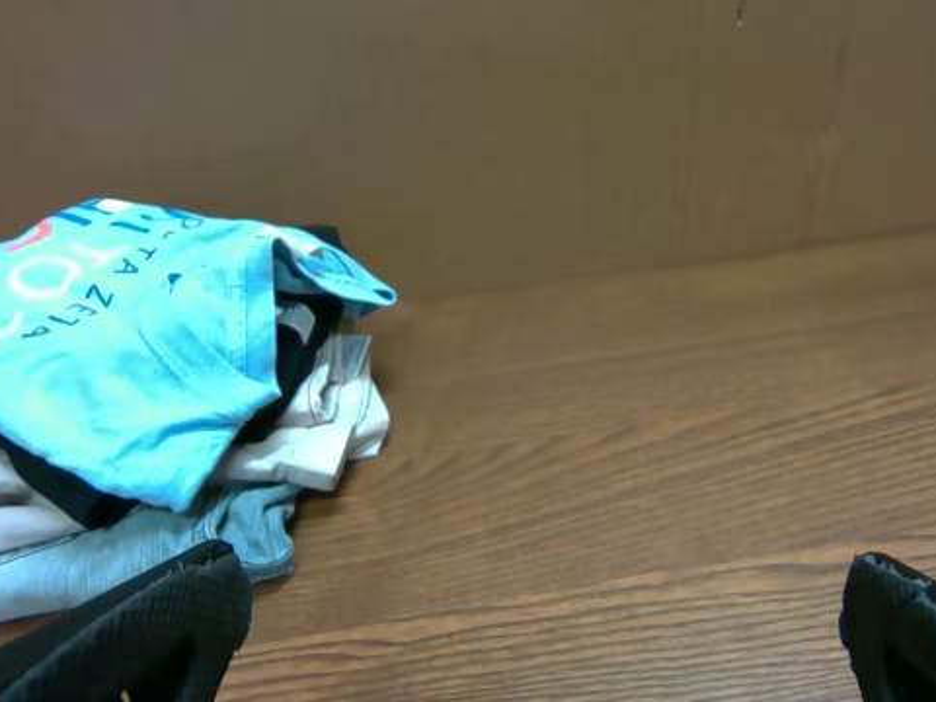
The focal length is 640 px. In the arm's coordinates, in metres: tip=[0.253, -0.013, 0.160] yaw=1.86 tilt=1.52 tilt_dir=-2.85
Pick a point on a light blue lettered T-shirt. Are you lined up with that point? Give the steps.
Light blue lettered T-shirt: at (106, 334)
Where the gripper would land, going straight down: below the picture
Gap right in the picture ≈ -0.235 m
Gap up in the picture ≈ 0.224 m
Picture right, in the arm's axes = (cos(yaw), sin(yaw)) = (cos(1.86), sin(1.86)) = (-0.285, 0.958)
Picture up, in the arm's axes = (-sin(yaw), cos(yaw)) = (-0.958, -0.285)
Move = gap right × picture right + gap up × picture up = -0.235 × (-0.285, 0.958) + 0.224 × (-0.958, -0.285) = (-0.148, -0.289) m
New position = tip + move = (0.253, -0.013) + (-0.148, -0.289) = (0.105, -0.302) m
Distance to move = √((-0.148)² + (-0.289)²) = 0.325 m
Lined up (within 0.02 m)? 0.325 ≥ 0.02, so no
